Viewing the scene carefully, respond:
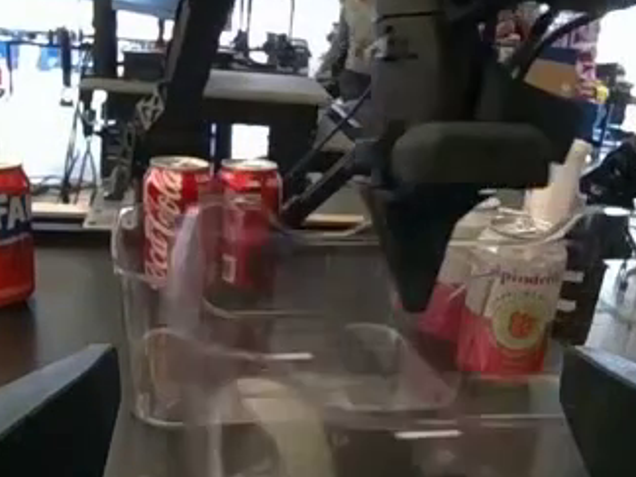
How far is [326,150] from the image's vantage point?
1184 mm

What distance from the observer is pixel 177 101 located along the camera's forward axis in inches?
26.04

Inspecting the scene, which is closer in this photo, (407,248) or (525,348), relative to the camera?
(407,248)

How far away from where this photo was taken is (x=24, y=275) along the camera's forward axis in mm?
556

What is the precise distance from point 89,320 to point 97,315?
1.5cm

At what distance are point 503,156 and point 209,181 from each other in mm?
388

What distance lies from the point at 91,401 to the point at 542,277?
428 millimetres

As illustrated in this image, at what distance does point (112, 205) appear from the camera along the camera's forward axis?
83.8 centimetres

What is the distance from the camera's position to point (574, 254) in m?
0.495

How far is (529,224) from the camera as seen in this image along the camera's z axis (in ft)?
1.652

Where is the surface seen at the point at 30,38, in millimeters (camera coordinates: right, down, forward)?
(-1885, -1309, 4126)

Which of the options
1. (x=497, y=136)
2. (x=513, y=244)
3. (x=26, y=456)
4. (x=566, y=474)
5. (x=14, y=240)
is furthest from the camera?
(x=14, y=240)

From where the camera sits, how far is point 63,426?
83mm

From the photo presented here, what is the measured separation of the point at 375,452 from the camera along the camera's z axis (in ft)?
0.939

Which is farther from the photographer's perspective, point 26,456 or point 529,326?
point 529,326

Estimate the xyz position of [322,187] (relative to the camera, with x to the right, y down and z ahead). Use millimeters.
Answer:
(5, -64, 806)

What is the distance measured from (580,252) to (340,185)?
0.369 m

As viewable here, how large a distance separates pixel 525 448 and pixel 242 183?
15.45 inches

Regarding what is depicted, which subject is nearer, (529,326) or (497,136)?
(497,136)

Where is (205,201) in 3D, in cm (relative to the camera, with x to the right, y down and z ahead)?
(-10.7, -3.5, 59.9)

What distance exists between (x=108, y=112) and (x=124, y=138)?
0.487 m

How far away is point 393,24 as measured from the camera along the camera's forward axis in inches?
12.41

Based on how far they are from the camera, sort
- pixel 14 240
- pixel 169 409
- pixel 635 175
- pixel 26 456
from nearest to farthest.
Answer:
pixel 26 456, pixel 169 409, pixel 14 240, pixel 635 175
